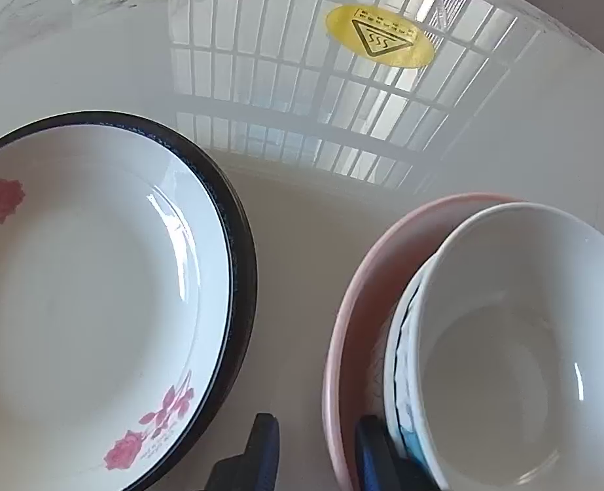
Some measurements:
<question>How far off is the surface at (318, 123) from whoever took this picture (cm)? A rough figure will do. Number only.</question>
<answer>25</answer>
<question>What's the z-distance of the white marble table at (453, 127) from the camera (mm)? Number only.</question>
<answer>273</answer>
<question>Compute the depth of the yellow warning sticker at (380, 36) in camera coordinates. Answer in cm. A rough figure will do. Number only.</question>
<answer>31</answer>
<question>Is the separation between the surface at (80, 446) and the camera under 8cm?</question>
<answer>no</answer>
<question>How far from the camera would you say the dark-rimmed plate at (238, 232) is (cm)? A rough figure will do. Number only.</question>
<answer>17</answer>
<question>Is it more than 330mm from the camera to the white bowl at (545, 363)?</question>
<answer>no</answer>
